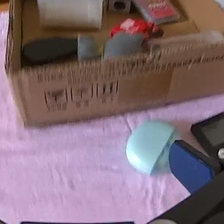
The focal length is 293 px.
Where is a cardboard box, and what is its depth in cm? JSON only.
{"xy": [127, 81], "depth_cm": 26.5}
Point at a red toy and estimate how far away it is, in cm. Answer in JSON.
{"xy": [131, 28], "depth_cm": 33.4}
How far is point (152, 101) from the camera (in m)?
0.293
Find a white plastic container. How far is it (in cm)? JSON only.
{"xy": [71, 2], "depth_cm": 35.7}
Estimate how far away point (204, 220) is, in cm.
6.3
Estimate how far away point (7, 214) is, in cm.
22.3
